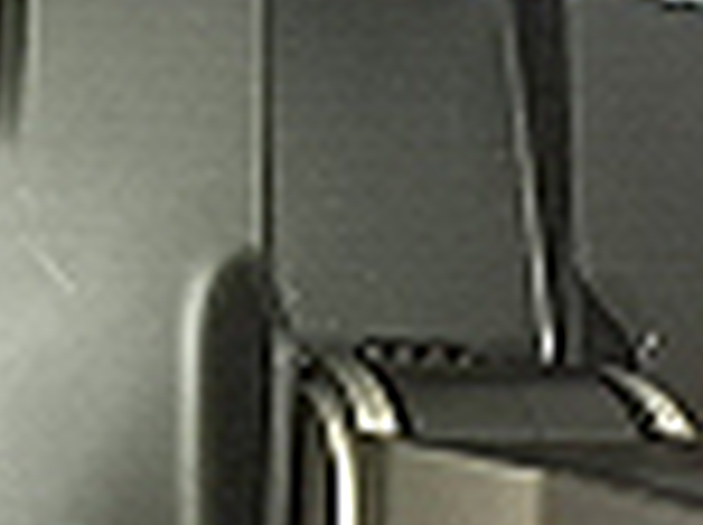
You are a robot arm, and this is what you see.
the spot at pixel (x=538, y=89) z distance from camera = 21.8 in
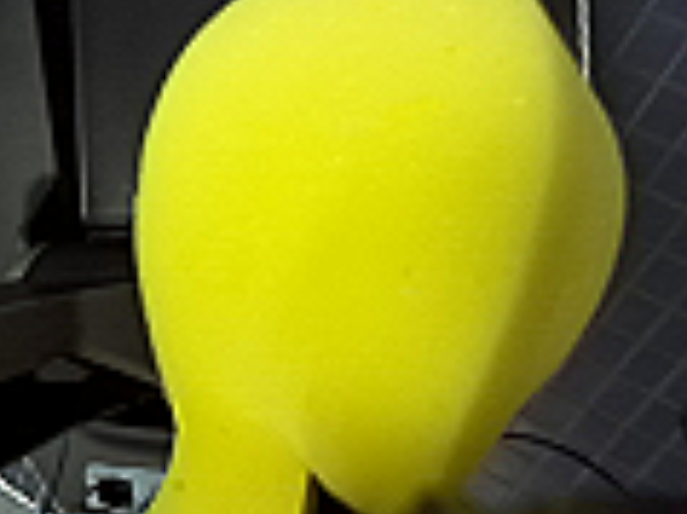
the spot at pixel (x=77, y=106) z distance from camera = 17.6 in
